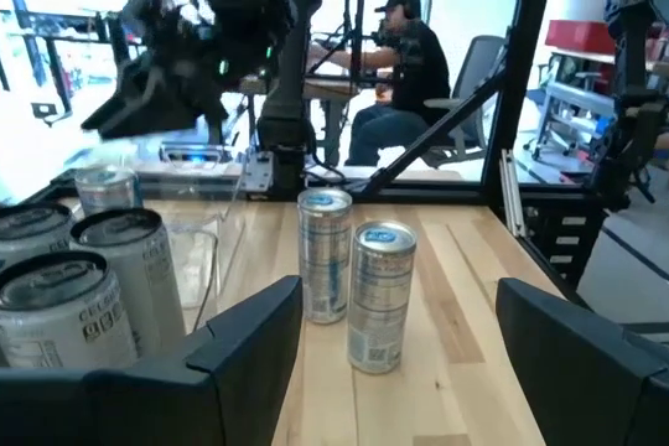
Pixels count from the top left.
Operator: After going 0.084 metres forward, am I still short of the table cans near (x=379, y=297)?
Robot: Yes
